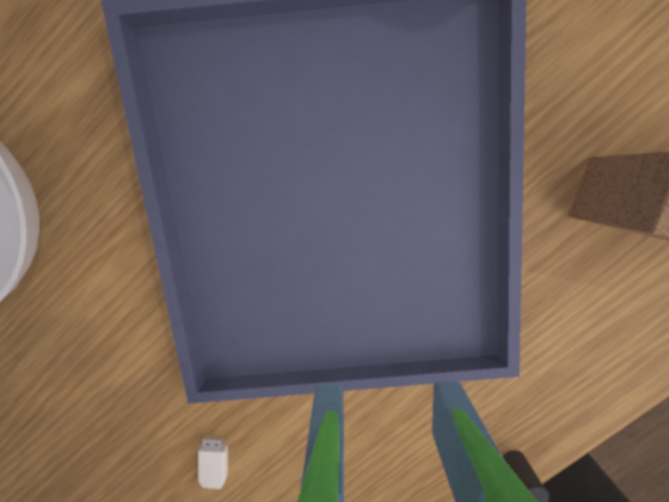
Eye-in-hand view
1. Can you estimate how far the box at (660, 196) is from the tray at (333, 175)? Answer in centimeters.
~16.5 centimetres.
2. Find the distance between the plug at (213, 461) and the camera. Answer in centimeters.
~24.7 centimetres.
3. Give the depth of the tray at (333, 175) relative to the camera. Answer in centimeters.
~19.9 centimetres.
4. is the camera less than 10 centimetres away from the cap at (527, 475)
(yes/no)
No.
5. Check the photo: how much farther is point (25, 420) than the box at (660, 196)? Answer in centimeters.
~11.1 centimetres.
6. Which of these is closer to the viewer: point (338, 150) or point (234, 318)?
Point (338, 150).
